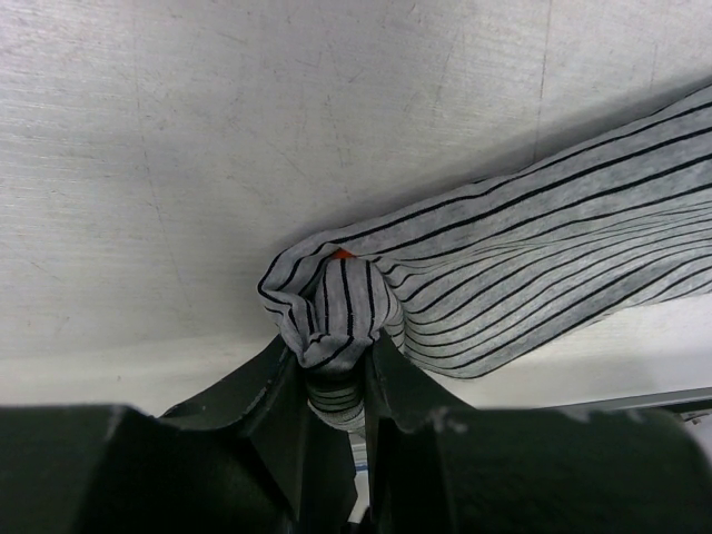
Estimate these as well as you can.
I need to know: is the underwear at (x=523, y=278) over 90 mm from the camera?
Options: No | Yes
Yes
What's the range from the camera to point (x=218, y=422)?
Options: 226 mm | 120 mm | 64 mm
64 mm
I want to know how far point (x=205, y=398) is from the camera.
Options: 32 mm | 51 mm | 79 mm | 124 mm
79 mm
Give the depth of point (x=661, y=356) relative to the camera.
Options: 111 mm | 179 mm | 289 mm | 68 mm
289 mm
Measure the underwear at (x=523, y=278) to point (x=382, y=208), straight line.
Options: 62 mm | 90 mm | 42 mm
62 mm
What depth does the camera see point (x=338, y=415) at?
Options: 144 mm | 89 mm
144 mm
Which one is closer to the lens, point (x=429, y=28) or point (x=382, y=208), in this image?
Options: point (x=429, y=28) | point (x=382, y=208)
point (x=429, y=28)
